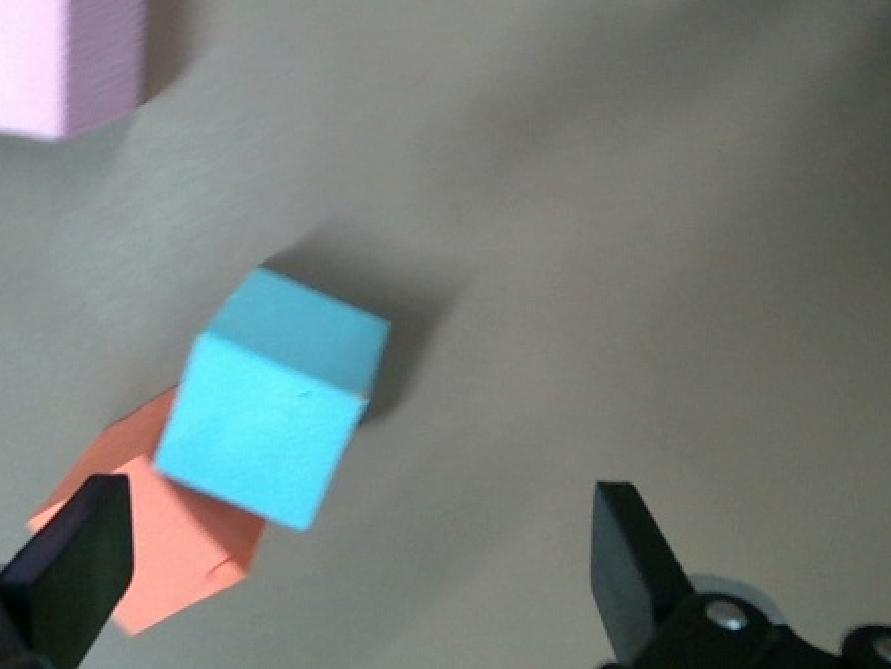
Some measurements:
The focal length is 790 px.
- the blue block at x=270, y=408 distance (gripper tips) (mm): 106
- the pink block at x=5, y=29 distance (gripper tips) (mm): 181
